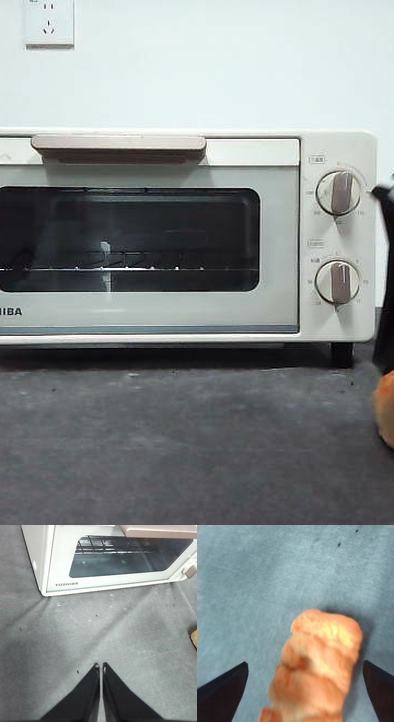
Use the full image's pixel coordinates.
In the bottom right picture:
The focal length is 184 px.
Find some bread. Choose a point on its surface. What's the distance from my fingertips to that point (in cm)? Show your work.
Where the fingertips would meet: at (306, 667), depth ≈ 12.3 cm
Bread: at (318, 664), depth ≈ 12.8 cm
Forward = object depth - fingertip depth = 12.8 - 12.3 = 0.5 cm
Right of the fingertips ≈ 0.8 cm
Down from the fingertips ≈ -0.1 cm
Total distance = √(forward² + right² + down²) = √(0.5² + 0.8² + (-0.1)²) = 0.9 cm
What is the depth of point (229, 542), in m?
0.216
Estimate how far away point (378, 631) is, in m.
0.163
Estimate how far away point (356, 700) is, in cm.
15.4
